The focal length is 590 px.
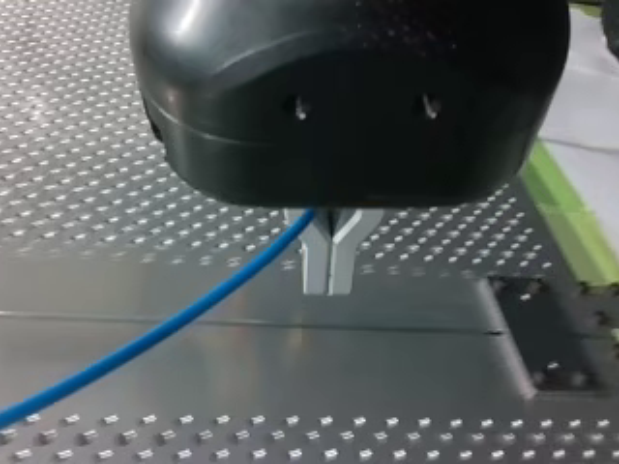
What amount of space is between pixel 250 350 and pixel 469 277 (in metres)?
0.185

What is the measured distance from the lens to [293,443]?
322 mm

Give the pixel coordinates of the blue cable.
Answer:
(120,352)

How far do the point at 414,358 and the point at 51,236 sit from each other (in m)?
0.260

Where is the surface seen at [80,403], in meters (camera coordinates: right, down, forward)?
(-0.125, 0.093, 0.314)

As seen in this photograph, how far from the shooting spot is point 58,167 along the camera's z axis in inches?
17.86

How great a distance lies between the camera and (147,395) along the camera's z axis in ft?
1.068

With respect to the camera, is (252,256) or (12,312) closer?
(12,312)

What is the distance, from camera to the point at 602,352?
0.420 meters

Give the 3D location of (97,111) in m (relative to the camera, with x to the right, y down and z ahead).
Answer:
(-0.188, -0.107, 0.519)

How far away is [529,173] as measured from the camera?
57.7 centimetres

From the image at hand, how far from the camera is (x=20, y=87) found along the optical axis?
525mm

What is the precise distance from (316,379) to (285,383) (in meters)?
0.020

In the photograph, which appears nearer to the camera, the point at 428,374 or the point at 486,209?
the point at 428,374

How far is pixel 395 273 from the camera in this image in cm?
43.9

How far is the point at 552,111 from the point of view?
2.308ft

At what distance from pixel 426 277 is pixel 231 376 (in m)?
0.173

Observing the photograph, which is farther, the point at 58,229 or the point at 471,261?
the point at 471,261
